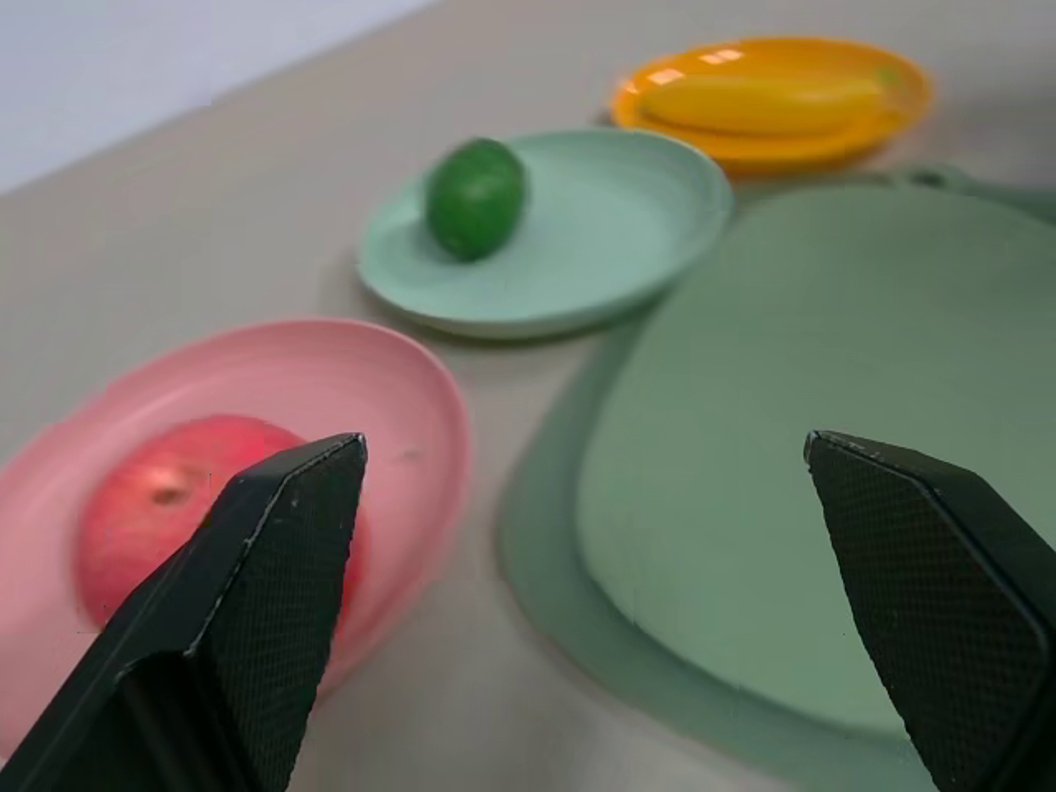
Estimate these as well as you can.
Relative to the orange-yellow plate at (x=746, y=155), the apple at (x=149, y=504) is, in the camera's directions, 23.0 centimetres left, 16.7 centimetres down and 18.1 centimetres back.
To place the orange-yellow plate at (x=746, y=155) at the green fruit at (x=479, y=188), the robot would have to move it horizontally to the left in the image.
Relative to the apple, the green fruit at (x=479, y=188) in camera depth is farther.
